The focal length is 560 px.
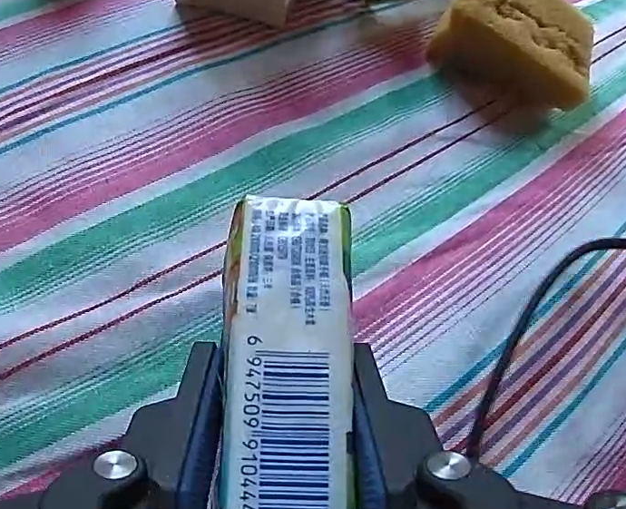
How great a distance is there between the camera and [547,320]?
177mm

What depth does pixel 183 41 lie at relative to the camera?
0.699 ft

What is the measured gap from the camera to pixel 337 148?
0.198 metres

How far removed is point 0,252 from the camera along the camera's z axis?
155 mm

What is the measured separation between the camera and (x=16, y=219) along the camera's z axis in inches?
6.36

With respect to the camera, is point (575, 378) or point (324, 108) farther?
point (324, 108)

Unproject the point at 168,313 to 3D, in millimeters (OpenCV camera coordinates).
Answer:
(-41, 17, 157)

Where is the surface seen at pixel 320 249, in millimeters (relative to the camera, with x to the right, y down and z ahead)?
(2, -1, 114)

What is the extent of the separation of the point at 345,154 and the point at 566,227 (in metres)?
0.090

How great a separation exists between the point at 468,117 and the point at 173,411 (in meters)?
0.175

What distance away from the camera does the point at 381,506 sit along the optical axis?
75 mm

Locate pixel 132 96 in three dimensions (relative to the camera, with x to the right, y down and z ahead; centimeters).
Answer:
(-6.7, -5.9, 19.5)

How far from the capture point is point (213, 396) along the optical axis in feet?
0.333

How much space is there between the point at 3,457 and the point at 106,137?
0.113m

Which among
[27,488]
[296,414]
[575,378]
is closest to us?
[296,414]

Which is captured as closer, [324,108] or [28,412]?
[28,412]

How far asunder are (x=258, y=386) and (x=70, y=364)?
0.072m

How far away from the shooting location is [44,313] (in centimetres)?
14.9

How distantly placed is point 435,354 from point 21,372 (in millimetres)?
121

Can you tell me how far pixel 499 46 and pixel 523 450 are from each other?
0.514 ft

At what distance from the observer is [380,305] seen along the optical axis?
0.170m

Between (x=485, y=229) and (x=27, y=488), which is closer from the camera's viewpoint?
(x=27, y=488)

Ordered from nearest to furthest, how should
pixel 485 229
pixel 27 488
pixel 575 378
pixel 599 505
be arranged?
pixel 599 505, pixel 27 488, pixel 575 378, pixel 485 229
